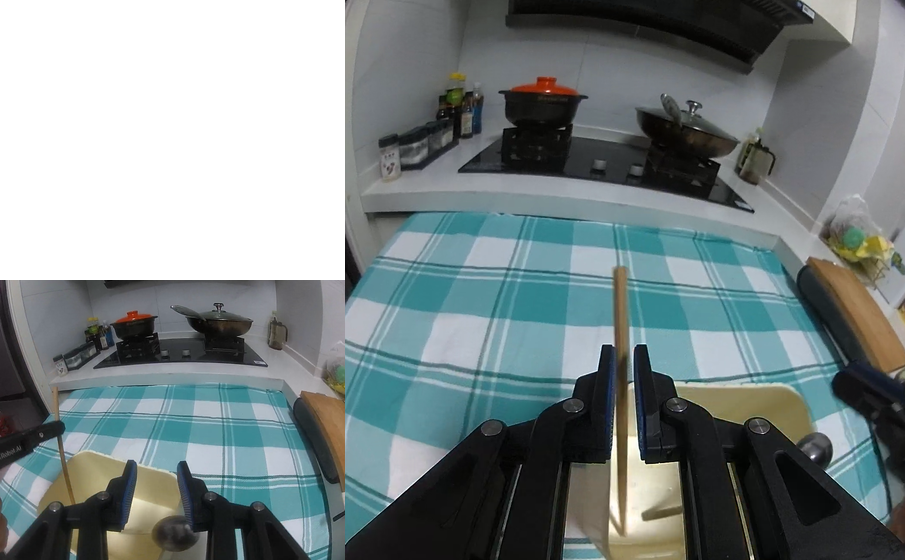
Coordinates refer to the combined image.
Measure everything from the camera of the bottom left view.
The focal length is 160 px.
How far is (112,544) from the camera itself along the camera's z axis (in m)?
0.19

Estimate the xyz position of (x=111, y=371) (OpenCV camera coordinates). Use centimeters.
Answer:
(-23.9, -19.4, 59.8)

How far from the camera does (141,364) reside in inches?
24.21

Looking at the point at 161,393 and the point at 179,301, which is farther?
the point at 179,301

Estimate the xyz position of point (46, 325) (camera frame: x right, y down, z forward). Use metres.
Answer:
(-0.618, -0.492, 0.526)

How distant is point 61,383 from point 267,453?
830 millimetres

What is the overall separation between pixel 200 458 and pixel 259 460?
0.13 meters

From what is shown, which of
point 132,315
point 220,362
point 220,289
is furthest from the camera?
point 220,289

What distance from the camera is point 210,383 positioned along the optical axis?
0.53 meters

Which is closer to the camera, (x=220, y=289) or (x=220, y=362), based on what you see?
(x=220, y=362)

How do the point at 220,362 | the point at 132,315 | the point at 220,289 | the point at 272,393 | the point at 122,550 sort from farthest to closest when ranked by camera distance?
the point at 220,289 > the point at 132,315 > the point at 220,362 > the point at 272,393 > the point at 122,550

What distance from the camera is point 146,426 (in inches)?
16.15

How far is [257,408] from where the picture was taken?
1.426ft

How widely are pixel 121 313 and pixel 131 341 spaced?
37.2 cm

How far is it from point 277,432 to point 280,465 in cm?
10.2

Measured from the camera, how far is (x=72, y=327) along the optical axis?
0.72 metres

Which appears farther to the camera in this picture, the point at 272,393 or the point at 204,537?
the point at 272,393

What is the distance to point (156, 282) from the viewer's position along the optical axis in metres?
0.73

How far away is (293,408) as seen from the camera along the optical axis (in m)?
0.38

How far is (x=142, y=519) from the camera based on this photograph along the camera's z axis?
0.749 ft

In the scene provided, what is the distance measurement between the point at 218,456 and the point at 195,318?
547mm

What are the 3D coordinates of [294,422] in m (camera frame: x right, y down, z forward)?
(0.363, 0.006, 0.379)

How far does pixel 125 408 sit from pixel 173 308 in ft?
1.12
